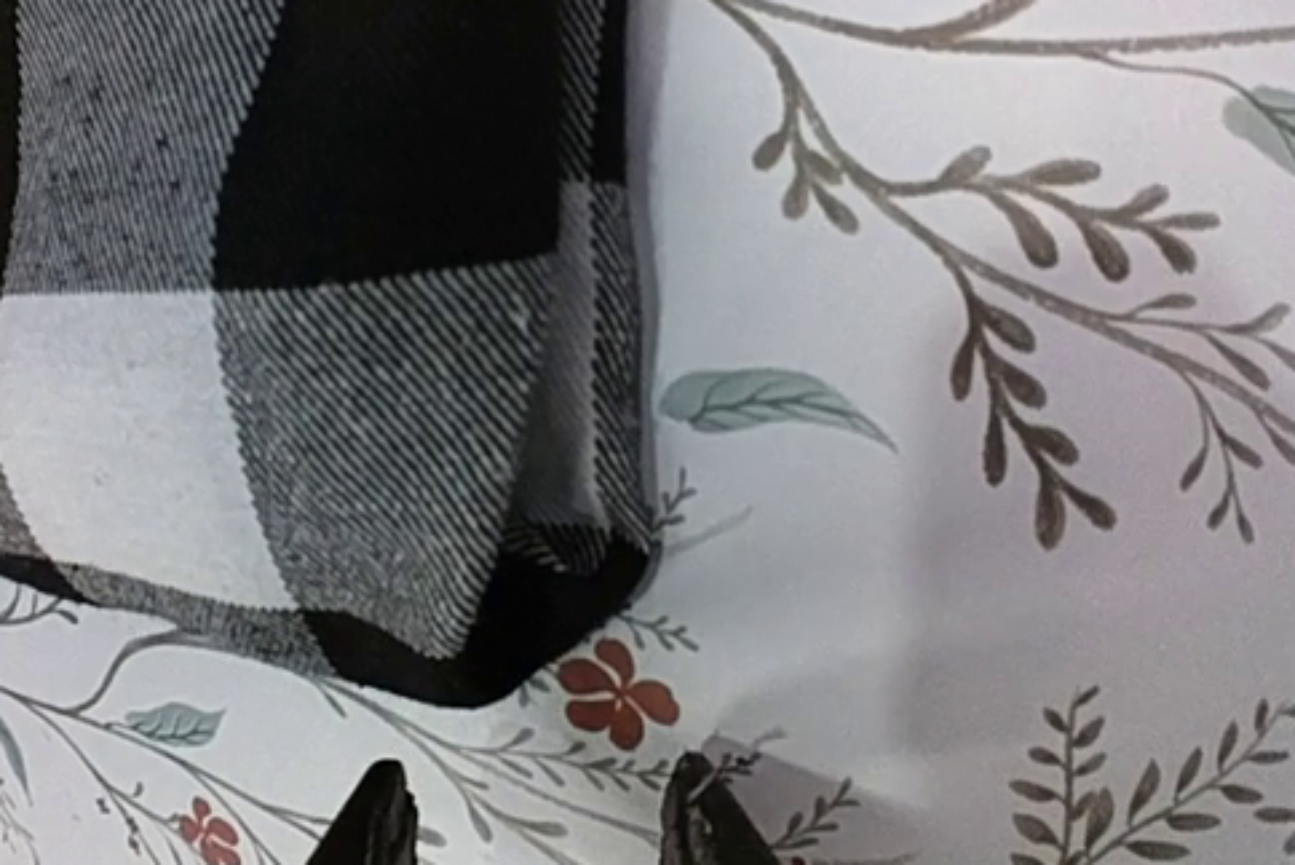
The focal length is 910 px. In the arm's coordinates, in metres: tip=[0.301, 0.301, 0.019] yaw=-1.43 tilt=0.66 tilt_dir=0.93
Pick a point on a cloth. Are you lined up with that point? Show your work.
Cloth: at (193, 159)
Where the gripper would land, going straight down: (581, 755)
Offset right in the image ≈ -0.025 m
Offset up in the image ≈ 0.070 m
Image right, in the arm's axes = (cos(yaw), sin(yaw)) = (cos(-1.43), sin(-1.43)) = (0.140, -0.990)
Image up, in the arm's axes = (-sin(yaw), cos(yaw)) = (0.990, 0.140)
Move = offset right × image right + offset up × image up = -0.025 × (0.140, -0.990) + 0.070 × (0.990, 0.140) = (0.066, 0.035) m
Goal = tip + move = (0.301, 0.301) + (0.066, 0.035) = (0.367, 0.336) m
Distance to move = √(0.066² + 0.035²) = 0.075 m
Lined up (within 0.02 m)? 0.075 ≥ 0.02, so no
